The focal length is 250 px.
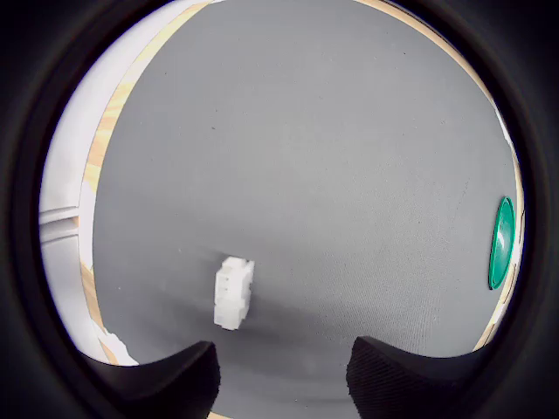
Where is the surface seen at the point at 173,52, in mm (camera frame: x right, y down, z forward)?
(-74, -112, 104)

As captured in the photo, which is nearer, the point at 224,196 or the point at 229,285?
the point at 229,285

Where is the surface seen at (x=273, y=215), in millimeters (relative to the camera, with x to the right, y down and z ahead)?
(-3, -1, 106)

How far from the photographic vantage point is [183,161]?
10.7cm

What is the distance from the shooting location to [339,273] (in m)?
0.107

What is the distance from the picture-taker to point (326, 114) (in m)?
0.103

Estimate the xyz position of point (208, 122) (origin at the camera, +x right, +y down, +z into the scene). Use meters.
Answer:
(-0.035, -0.045, 0.106)

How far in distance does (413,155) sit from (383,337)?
98 millimetres

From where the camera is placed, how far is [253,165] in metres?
0.106

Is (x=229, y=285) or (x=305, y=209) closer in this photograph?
(x=229, y=285)

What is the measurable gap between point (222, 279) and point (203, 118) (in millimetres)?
75

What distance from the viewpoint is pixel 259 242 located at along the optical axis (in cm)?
10.7

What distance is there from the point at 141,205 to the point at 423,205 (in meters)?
0.144

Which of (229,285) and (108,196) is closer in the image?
(229,285)

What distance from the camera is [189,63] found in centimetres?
10.4

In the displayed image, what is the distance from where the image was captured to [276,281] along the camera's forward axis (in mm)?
108

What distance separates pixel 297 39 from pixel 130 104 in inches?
4.41

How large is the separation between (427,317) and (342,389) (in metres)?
0.071

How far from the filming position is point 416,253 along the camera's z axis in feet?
0.343

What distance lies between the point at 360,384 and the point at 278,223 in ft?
0.266

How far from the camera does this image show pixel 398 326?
106mm
